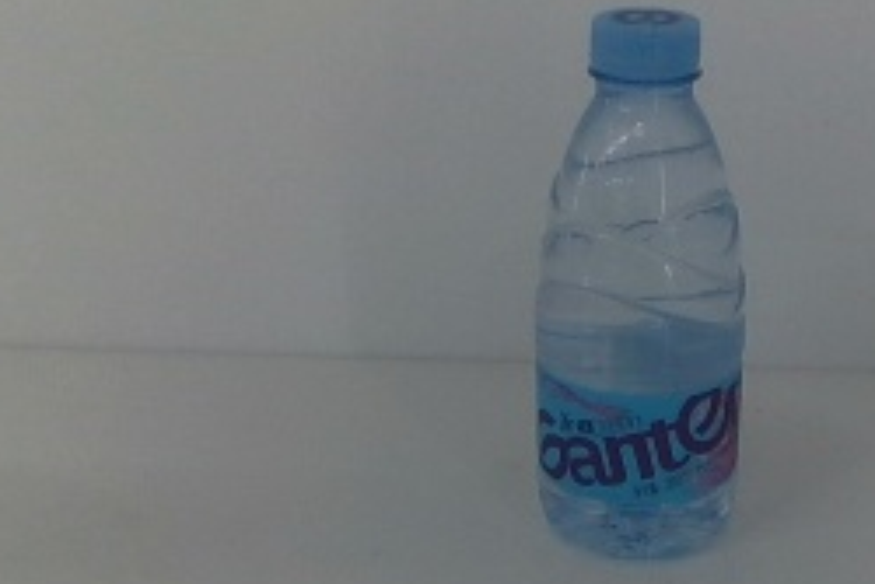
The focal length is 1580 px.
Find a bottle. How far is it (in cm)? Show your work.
Position in the image: (642, 292)
Edge pixels: (640, 8), (640, 557)
Apparent size = 557 - 8 = 549 px
Real size: about 16.9 cm
Depth = focal length * real size / apparent size = 1580 * 16.9 / 549 = 48.6 cm
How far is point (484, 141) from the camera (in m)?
0.608
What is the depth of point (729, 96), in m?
0.598
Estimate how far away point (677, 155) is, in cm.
47.0
